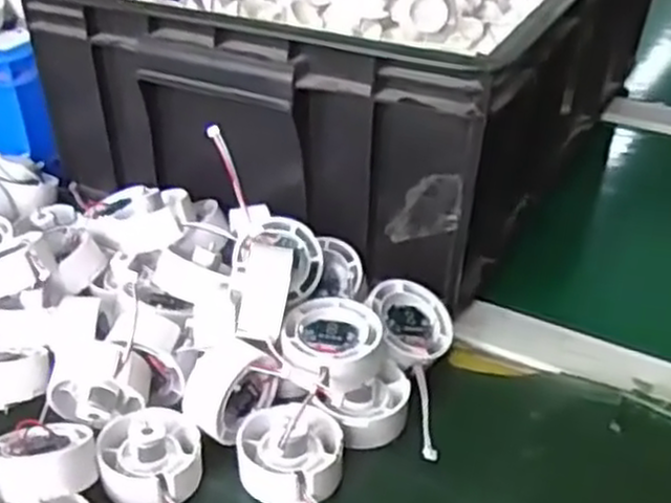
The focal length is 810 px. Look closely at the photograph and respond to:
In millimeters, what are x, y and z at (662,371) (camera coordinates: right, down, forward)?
(182, 69, 483)

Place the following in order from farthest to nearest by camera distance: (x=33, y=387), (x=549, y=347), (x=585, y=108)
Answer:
(x=585, y=108) → (x=549, y=347) → (x=33, y=387)

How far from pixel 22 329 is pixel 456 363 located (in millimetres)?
267

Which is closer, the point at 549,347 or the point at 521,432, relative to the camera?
the point at 521,432

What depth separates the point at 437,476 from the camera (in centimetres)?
43.0

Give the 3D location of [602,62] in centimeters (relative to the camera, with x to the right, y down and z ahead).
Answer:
(21.8, -15.5, 73.0)

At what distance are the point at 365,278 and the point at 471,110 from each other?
0.413 ft

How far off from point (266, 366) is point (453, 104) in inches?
6.76

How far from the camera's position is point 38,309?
0.482m

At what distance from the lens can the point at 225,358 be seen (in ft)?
1.400

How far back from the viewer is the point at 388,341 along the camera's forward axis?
472 millimetres

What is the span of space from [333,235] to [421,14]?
0.594ft

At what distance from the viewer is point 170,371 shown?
17.58 inches

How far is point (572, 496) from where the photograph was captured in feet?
1.377

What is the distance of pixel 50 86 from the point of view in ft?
1.976

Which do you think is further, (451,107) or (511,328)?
(511,328)

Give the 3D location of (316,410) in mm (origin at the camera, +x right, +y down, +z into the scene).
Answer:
(-11, 86, 436)

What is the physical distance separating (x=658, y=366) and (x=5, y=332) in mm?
386

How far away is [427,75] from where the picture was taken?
454 millimetres

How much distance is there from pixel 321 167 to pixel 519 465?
0.215 metres

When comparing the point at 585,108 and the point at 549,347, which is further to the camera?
the point at 585,108

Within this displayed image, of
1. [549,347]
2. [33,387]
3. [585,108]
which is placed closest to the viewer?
[33,387]

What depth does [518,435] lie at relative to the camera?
450 mm
